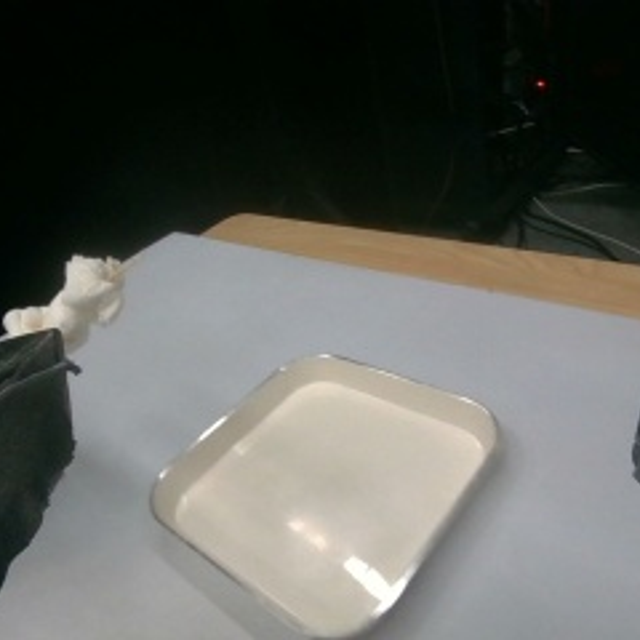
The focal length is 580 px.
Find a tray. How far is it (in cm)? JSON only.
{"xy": [310, 494], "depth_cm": 31.0}
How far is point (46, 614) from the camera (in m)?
0.289
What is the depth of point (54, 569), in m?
0.312
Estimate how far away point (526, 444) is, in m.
0.304
